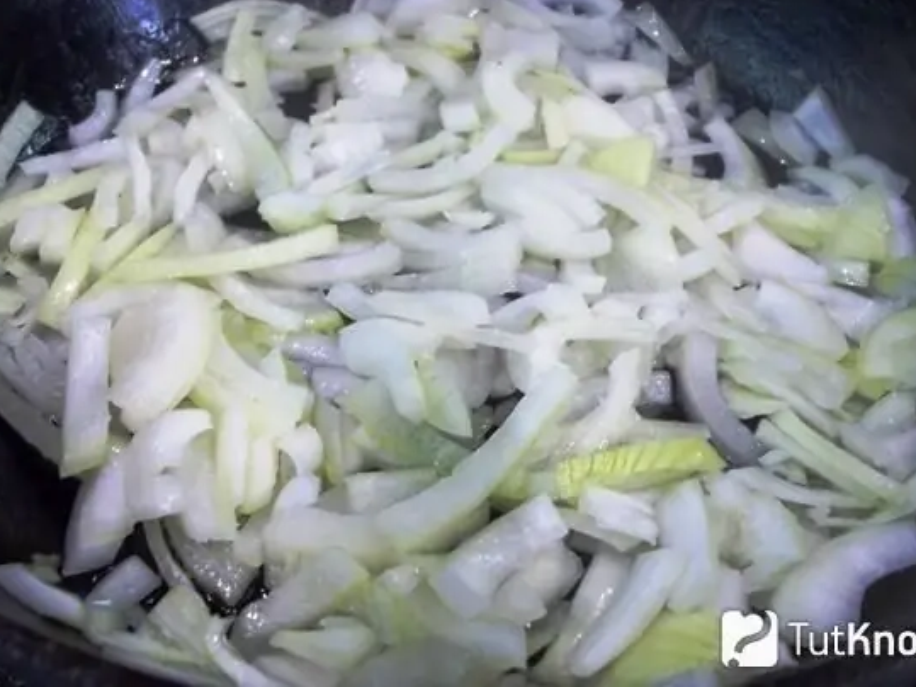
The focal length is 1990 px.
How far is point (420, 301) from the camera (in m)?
0.45
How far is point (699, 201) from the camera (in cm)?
48.3
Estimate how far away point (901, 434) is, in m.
0.45
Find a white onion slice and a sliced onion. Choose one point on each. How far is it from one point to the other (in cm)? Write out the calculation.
White onion slice: pixel (712, 400), depth ~ 44.9 cm
Sliced onion: pixel (340, 267), depth ~ 46.3 cm
Difference across the image ~ 9.0 cm
Depth difference = 46.3 - 44.9 = 1.4 cm
Straight-line distance = sqrt(difference across the image**2 + depth difference**2) = sqrt(9.0**2 + 1.4**2) = 9.1 cm
